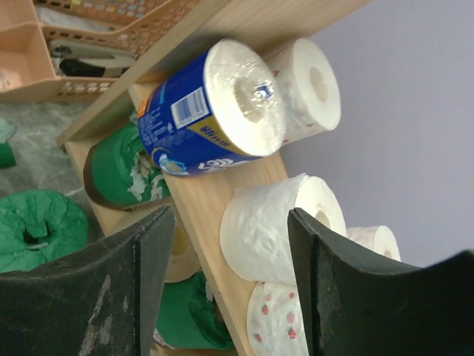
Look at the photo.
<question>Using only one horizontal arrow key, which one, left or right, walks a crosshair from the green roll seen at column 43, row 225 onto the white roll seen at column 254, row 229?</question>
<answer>right</answer>
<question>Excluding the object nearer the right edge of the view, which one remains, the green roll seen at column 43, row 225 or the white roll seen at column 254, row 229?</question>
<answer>the green roll</answer>
